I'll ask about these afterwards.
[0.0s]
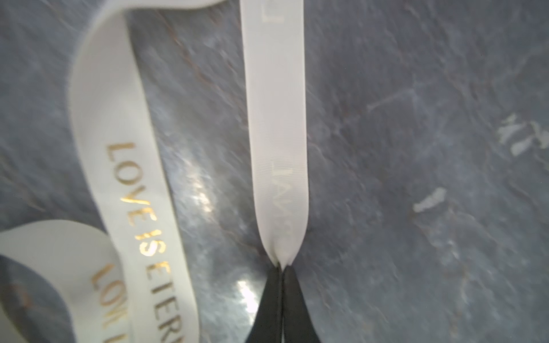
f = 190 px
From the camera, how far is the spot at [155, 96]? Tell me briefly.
8.1 centimetres.
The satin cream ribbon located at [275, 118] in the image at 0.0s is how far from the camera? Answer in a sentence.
The camera is 8.5 centimetres from the satin cream ribbon located at [275, 118] in the image at 0.0s.
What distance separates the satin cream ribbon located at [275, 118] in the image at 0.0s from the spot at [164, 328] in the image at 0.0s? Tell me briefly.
Best guess: 10.5 centimetres.
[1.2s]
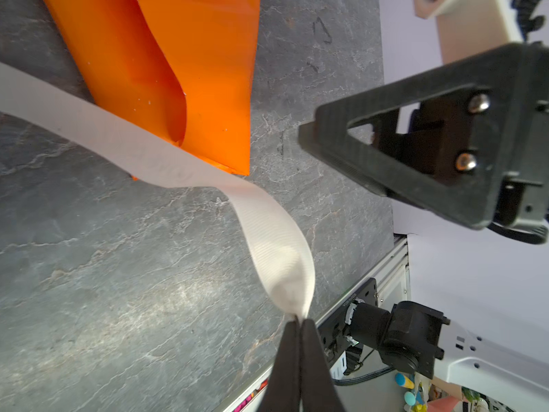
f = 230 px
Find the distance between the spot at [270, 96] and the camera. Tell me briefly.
Somewhere near 28.7 centimetres.
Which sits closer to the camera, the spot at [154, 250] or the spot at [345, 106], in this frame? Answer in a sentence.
It's the spot at [345, 106].
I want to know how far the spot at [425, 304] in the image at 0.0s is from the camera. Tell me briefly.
Estimated at 10.4 centimetres.
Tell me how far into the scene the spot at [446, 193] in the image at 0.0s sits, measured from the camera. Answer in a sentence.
I'd estimate 9.4 centimetres.
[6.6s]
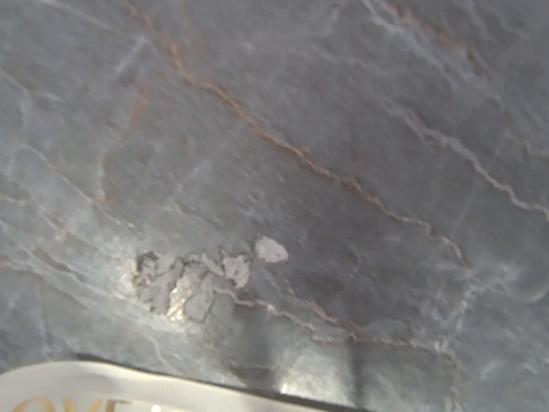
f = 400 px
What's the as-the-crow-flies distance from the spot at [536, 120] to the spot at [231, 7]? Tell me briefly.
roughly 6.8 centimetres
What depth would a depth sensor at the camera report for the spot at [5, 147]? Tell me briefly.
Depth: 9.3 centimetres.
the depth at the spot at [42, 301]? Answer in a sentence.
The camera is 10.2 centimetres from the spot at [42, 301].
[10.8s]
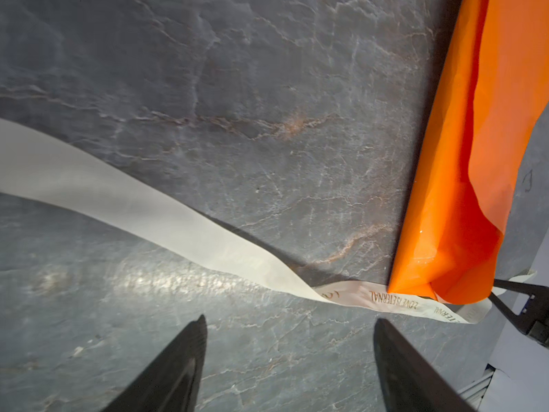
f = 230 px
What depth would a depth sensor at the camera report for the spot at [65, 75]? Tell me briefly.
Roughly 10.1 centimetres.
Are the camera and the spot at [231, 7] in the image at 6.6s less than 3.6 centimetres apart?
no
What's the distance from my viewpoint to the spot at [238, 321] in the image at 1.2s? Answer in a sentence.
Its depth is about 26.5 centimetres.
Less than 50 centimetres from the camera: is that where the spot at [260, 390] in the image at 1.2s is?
yes
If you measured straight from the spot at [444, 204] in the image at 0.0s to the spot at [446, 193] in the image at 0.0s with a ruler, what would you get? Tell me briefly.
roughly 0.6 centimetres
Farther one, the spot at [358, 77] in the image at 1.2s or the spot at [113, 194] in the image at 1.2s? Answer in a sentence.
That's the spot at [358, 77] in the image at 1.2s.
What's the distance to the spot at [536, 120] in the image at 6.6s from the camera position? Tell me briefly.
8.2 centimetres or so.
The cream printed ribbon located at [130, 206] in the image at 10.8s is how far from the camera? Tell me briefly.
12.5 centimetres.
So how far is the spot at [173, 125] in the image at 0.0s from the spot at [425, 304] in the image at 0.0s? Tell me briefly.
Looks like 15.3 centimetres.
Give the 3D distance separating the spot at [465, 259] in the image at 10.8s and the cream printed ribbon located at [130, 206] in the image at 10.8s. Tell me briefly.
Around 28.3 centimetres, point to point.
